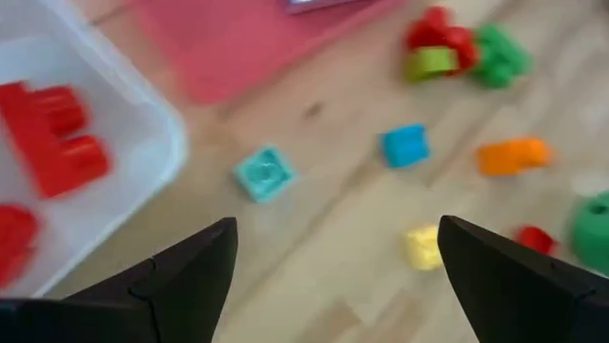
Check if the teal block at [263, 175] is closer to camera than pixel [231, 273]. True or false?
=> false
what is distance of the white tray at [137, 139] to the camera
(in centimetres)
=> It's 22.5 centimetres away.
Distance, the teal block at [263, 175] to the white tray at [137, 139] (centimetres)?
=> My estimate is 8.9 centimetres.
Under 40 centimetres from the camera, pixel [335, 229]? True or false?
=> true
